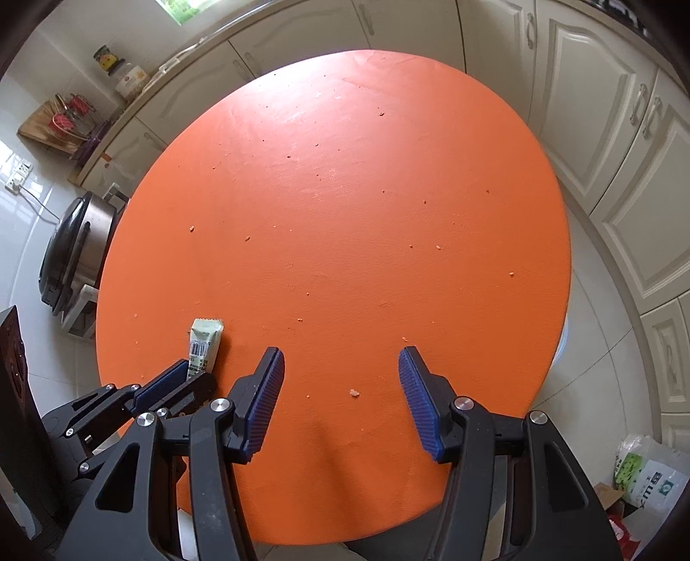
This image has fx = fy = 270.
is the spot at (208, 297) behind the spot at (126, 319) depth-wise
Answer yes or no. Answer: No.
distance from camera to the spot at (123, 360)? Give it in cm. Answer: 21.0 cm.
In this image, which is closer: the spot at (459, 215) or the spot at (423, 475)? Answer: The spot at (423, 475).
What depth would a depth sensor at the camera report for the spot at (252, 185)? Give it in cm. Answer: 21.0 cm.
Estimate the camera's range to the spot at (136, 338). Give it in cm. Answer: 20.9 cm.
